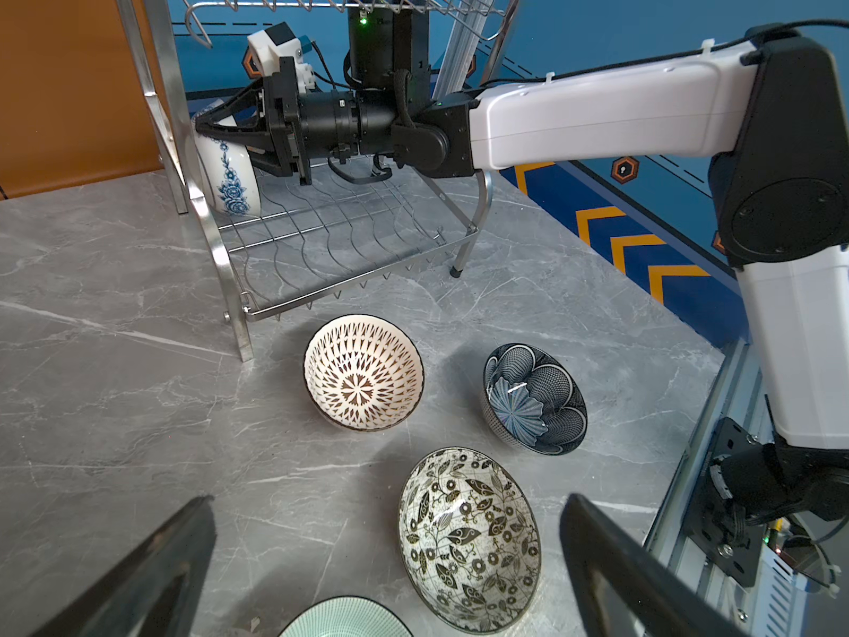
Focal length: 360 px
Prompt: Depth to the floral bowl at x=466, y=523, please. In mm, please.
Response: 318 mm

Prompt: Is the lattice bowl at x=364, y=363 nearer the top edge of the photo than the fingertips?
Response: yes

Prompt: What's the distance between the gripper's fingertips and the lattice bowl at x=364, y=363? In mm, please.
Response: 289 mm

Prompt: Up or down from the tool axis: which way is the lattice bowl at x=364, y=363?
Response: down

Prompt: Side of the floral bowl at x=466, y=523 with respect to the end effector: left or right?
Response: right

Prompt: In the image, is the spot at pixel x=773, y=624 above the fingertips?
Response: no

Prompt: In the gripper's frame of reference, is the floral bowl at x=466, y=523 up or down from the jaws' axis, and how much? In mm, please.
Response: 212 mm down

